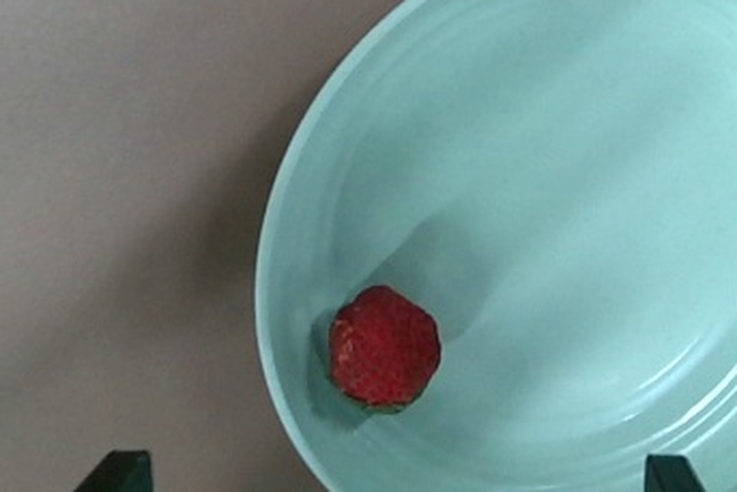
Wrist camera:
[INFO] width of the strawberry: 1.2 inches.
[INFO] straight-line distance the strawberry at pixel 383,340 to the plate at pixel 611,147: 3.5 inches.
